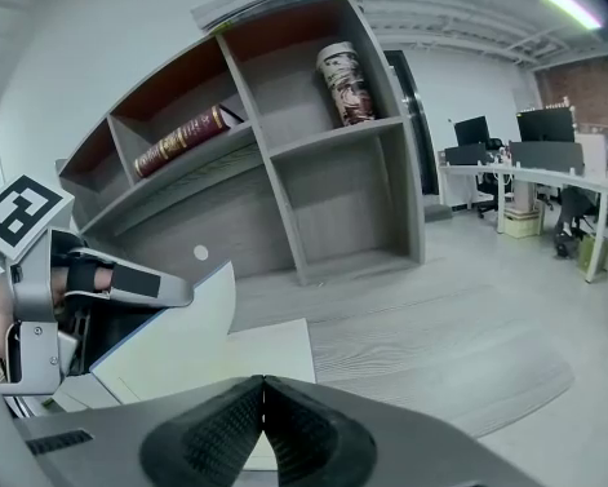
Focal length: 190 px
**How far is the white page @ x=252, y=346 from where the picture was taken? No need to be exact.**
Close to 10 in.

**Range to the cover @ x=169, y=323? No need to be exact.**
Depth: 5 in.

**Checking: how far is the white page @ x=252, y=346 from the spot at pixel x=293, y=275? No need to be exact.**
Roughly 9 in in a straight line.

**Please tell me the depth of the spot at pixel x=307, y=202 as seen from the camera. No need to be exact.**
Roughly 20 in from the viewpoint.

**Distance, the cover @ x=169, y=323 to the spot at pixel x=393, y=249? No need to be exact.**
Best guess: 19 in.

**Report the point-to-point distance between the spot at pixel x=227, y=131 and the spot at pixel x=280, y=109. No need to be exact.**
Around 7 in, point to point.

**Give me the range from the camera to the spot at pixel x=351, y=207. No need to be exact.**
I'd estimate 19 in.

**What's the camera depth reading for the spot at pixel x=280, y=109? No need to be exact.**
Somewhere near 17 in.

